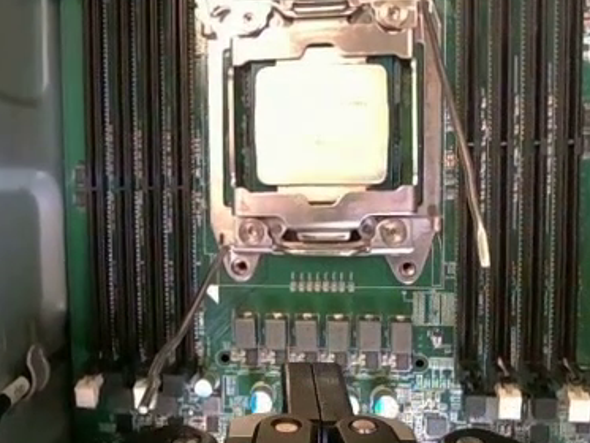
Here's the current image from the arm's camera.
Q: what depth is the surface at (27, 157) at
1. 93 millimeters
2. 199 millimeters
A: 2
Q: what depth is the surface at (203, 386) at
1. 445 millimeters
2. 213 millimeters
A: 2
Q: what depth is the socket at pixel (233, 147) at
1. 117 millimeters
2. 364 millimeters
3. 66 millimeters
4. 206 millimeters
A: 4
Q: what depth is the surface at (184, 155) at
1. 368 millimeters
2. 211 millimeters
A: 2
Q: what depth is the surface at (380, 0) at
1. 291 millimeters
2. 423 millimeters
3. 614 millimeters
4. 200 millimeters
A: 4
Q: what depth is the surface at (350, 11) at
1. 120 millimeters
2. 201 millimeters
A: 2
